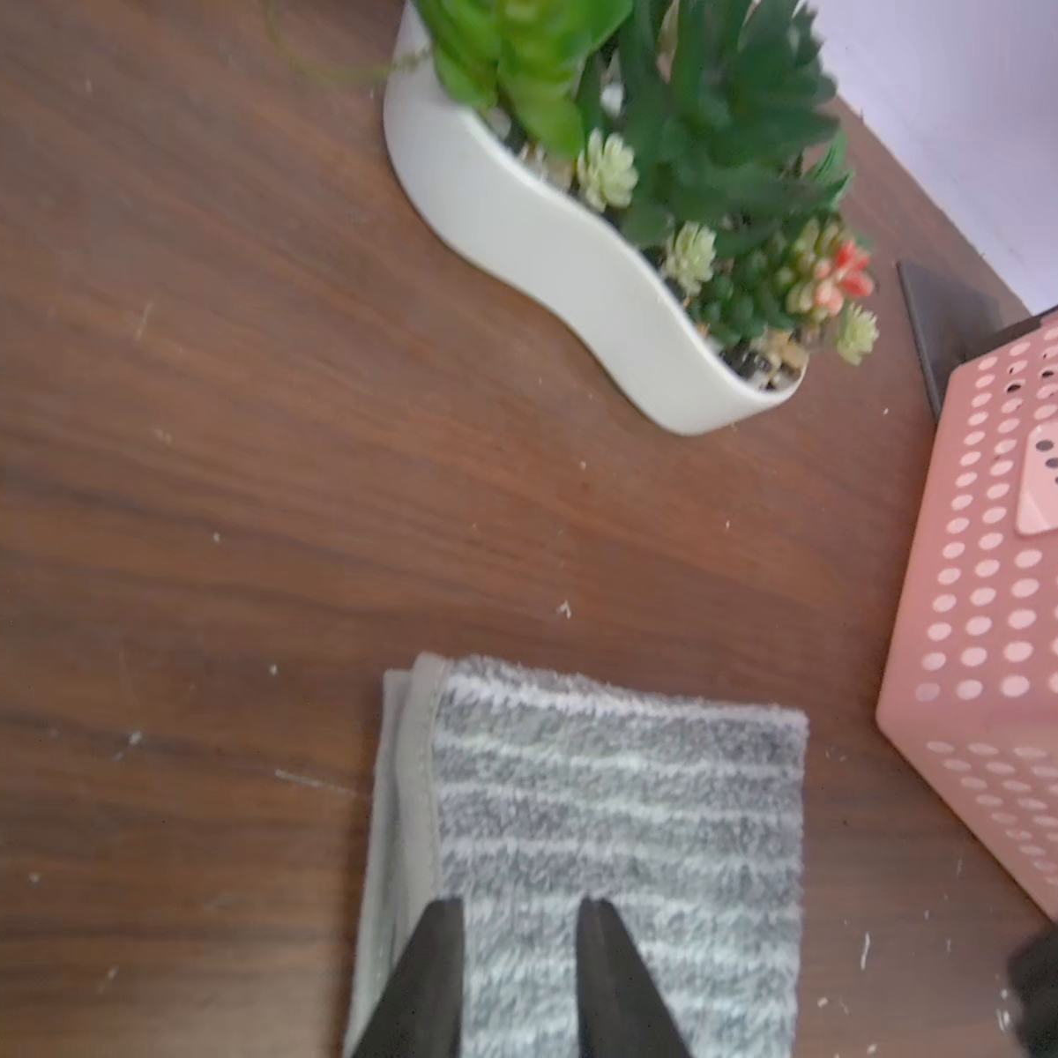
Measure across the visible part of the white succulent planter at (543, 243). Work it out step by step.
True size ≈ 14.4 cm
Edges: (384, 108), (747, 417)
Size in pixels = sqrt((747 - 384)^2 + (417 - 108)^2) = 477 px
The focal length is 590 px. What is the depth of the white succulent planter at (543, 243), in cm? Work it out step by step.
Depth = focal length * true size / size in pixels = 590 * 14.4 / 477 = 17.8 cm
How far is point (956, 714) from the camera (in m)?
0.229
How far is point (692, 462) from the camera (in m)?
0.231
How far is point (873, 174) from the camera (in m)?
0.383
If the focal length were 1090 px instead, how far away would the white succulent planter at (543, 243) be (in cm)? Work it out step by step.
Depth = focal length * true size / size in pixels = 1090 * 14.4 / 477 = 32.9 cm
